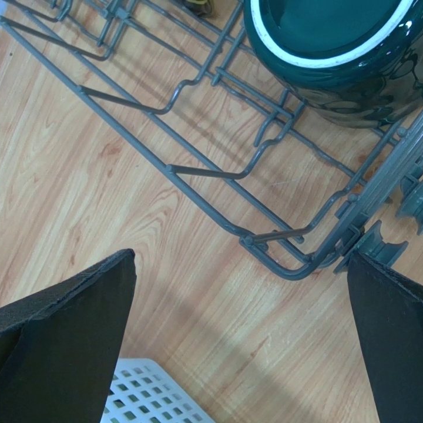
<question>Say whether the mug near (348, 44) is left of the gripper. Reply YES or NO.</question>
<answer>NO</answer>
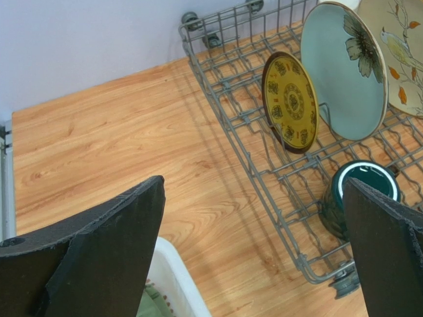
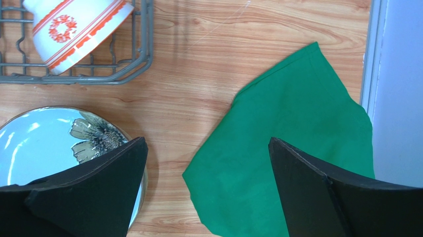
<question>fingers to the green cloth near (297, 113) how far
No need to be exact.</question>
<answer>roughly 8 in</answer>
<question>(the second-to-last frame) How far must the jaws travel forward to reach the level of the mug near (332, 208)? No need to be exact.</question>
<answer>4 in from the fingertips.</answer>
